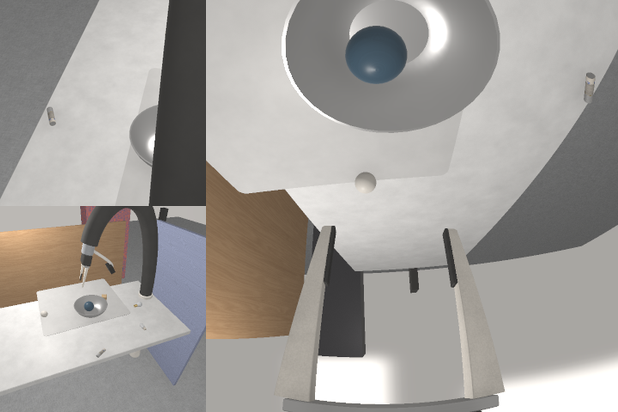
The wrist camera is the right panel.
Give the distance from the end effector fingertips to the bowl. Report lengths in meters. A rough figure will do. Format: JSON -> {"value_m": 0.18}
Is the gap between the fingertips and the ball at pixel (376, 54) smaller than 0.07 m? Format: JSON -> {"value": false}
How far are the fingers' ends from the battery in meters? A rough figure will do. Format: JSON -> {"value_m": 0.34}
